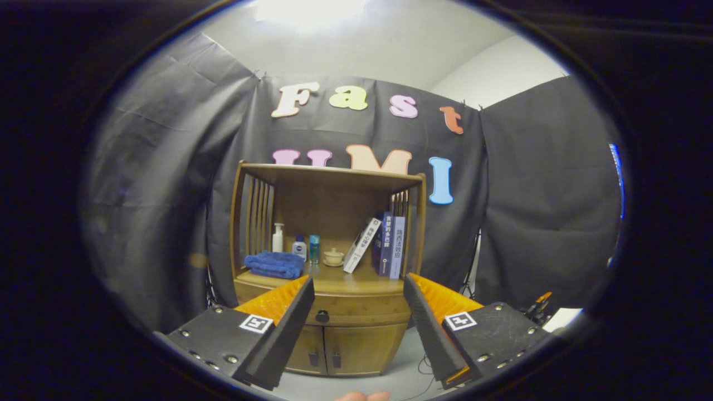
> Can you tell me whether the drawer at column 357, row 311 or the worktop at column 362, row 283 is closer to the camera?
the drawer
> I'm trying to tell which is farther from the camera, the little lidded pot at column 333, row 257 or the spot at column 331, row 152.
the spot at column 331, row 152
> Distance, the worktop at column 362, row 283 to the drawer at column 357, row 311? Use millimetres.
115 millimetres
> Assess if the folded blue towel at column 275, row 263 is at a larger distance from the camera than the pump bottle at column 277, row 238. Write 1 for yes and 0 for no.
0
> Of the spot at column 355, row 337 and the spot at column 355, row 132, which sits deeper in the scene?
the spot at column 355, row 132
